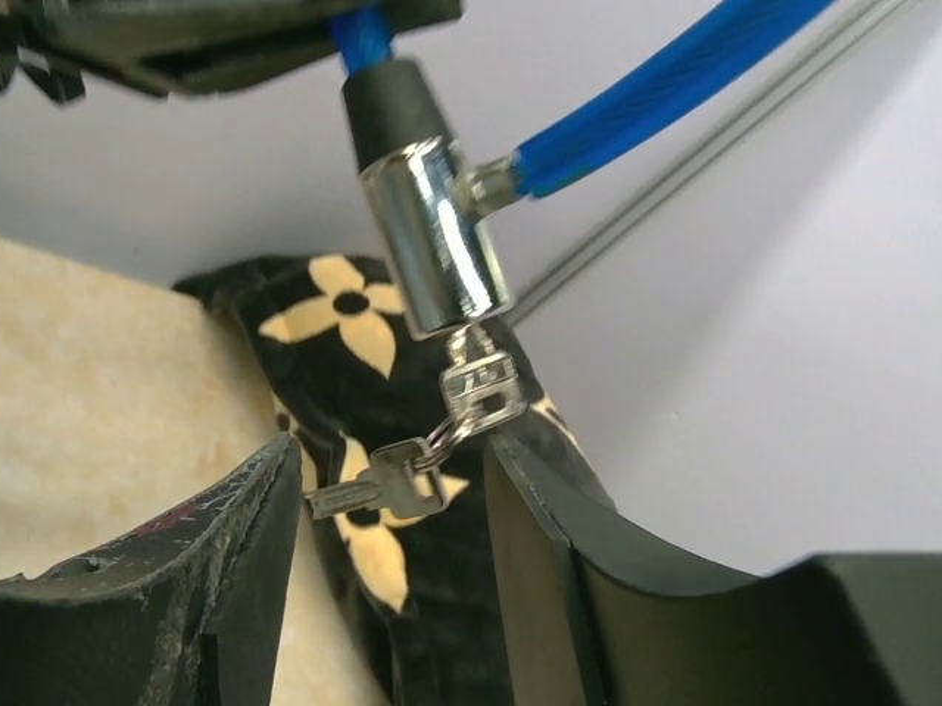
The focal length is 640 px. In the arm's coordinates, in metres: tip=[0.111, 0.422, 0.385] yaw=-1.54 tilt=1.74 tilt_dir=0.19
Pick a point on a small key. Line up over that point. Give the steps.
Small key: at (384, 486)
Where the gripper would land: (397, 444)
Offset right in the picture ≈ 0.004 m
Offset up in the picture ≈ -0.004 m
Picture right, in the arm's axes = (cos(yaw), sin(yaw)) = (cos(-1.54), sin(-1.54)) = (0.031, -1.000)
Picture up, in the arm's axes = (-sin(yaw), cos(yaw)) = (1.000, 0.031)
Move = offset right * picture right + offset up * picture up = 0.004 * (0.031, -1.000) + (-0.004) * (1.000, 0.031) = (-0.004, -0.004) m
New position = tip + move = (0.111, 0.422) + (-0.004, -0.004) = (0.107, 0.418) m
Length of the move = sqrt((-0.004)^2 + (-0.004)^2) = 0.006 m
Lined up already (within 0.02 m)? 0.006 < 0.02, so yes
